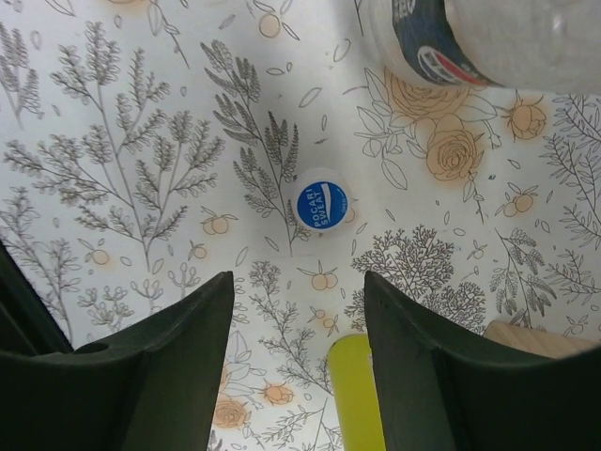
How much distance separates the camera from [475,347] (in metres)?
0.073

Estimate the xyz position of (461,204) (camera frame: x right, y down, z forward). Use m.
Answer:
(0.087, -0.014, 0.200)

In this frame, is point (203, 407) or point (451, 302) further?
point (451, 302)

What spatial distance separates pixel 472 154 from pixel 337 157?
0.070m

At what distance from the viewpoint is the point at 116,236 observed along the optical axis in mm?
198

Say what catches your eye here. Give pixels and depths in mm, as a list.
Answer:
- blue-and-white cap [321, 203]: 179 mm

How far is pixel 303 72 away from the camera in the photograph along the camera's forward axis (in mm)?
169

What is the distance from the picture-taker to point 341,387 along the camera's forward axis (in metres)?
0.210

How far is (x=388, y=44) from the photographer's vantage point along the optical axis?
0.443 feet

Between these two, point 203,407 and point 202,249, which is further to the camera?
point 202,249

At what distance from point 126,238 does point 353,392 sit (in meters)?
0.150

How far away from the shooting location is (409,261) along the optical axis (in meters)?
0.213

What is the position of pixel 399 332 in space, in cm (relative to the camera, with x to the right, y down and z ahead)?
(2.5, 2.6, 9.2)

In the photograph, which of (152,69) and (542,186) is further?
(542,186)

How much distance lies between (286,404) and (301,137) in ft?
0.597

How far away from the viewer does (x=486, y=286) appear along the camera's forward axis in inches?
8.76

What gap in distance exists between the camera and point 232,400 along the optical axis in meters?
0.251

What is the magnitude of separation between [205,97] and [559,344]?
25.6cm
